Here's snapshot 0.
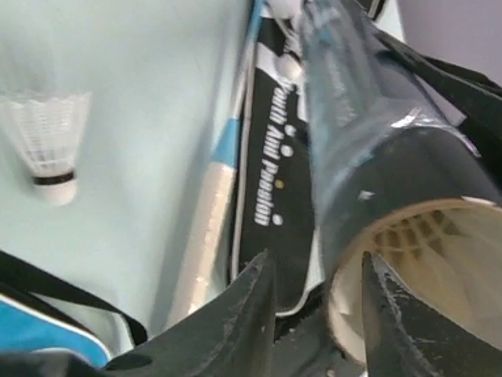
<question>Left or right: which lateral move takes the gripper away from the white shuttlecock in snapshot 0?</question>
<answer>Right.</answer>
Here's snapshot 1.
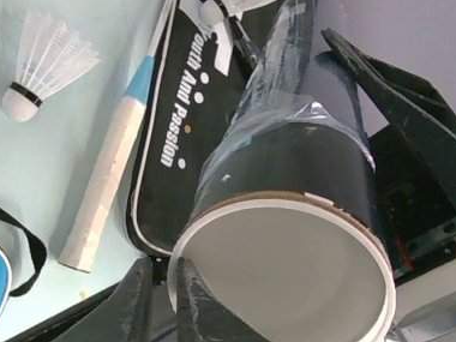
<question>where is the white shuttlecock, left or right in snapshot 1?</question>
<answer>Left.</answer>
